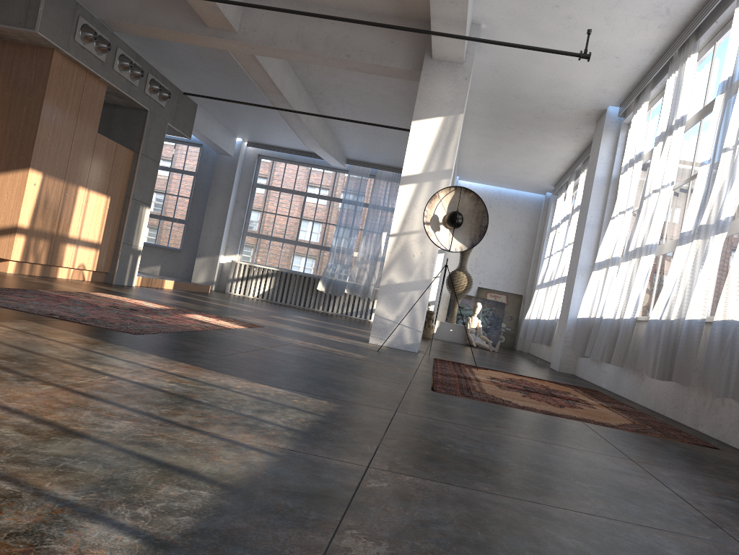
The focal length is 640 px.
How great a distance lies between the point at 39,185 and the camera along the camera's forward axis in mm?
7760

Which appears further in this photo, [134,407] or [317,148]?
[317,148]

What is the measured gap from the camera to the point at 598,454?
2.91 m

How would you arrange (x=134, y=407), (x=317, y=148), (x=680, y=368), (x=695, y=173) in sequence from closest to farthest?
(x=134, y=407) < (x=680, y=368) < (x=695, y=173) < (x=317, y=148)

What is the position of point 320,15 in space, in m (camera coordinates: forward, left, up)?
(6.74, 0.80, 2.91)

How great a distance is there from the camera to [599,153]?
951 centimetres

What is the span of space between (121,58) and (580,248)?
7017 mm

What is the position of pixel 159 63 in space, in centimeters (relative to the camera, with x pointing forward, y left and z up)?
(1154, 428, 410)

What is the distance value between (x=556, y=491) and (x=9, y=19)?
7901mm

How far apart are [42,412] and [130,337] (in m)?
2.08

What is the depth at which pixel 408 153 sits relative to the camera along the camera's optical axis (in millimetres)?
7613

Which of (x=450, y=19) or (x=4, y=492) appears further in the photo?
(x=450, y=19)

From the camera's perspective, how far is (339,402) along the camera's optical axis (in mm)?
2955

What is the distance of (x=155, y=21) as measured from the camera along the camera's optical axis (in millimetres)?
8082

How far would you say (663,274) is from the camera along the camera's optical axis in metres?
6.63

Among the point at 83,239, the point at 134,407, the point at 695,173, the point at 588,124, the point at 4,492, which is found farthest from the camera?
the point at 588,124

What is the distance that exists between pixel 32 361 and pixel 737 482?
304 centimetres

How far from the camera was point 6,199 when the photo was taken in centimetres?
754

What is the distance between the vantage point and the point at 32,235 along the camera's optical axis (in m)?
7.81

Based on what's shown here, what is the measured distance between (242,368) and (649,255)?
4629mm

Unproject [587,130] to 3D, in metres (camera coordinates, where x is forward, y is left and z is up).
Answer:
(10.64, -3.18, 2.68)

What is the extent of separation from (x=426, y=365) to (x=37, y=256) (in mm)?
5293

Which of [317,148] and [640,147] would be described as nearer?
[640,147]
